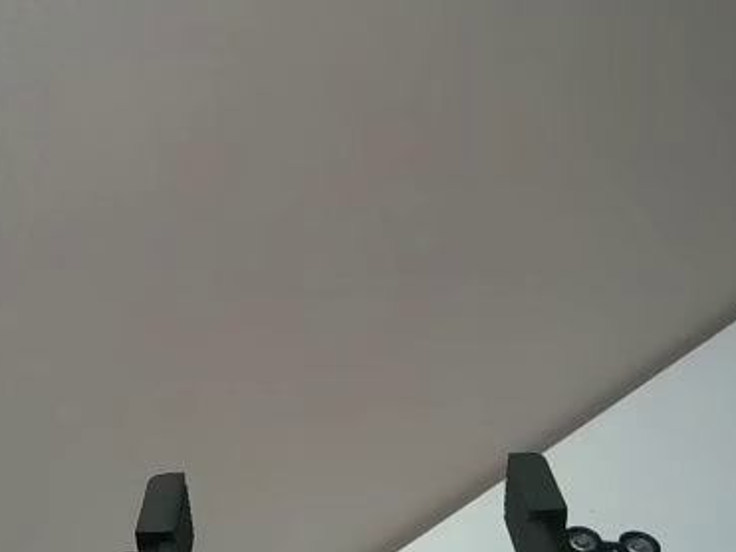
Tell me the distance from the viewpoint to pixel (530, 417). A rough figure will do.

46 centimeters.

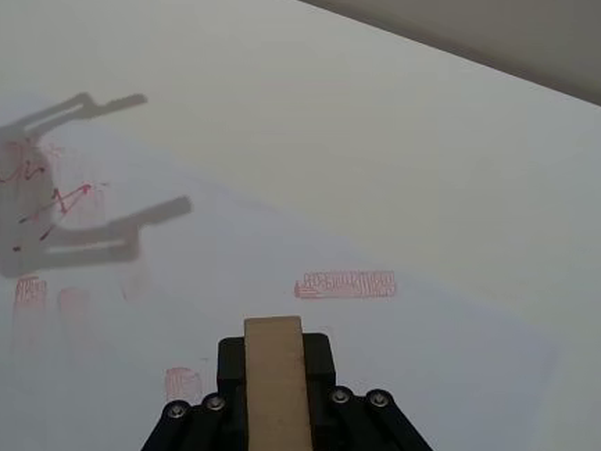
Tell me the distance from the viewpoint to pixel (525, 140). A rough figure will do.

27 centimeters.

